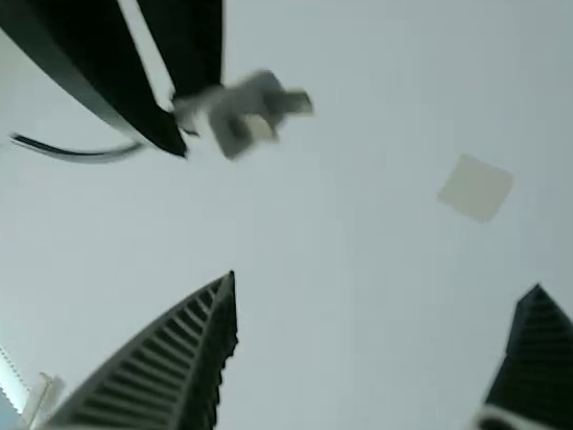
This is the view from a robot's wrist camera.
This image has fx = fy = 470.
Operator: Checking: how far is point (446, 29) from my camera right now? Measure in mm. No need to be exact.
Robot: 522
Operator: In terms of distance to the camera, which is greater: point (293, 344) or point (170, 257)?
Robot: point (170, 257)
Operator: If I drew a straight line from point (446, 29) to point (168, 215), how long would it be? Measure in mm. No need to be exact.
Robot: 414
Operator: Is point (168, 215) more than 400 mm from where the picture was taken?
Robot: yep
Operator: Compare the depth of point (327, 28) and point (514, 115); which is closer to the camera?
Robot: point (514, 115)
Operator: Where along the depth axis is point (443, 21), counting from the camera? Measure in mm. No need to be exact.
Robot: 526
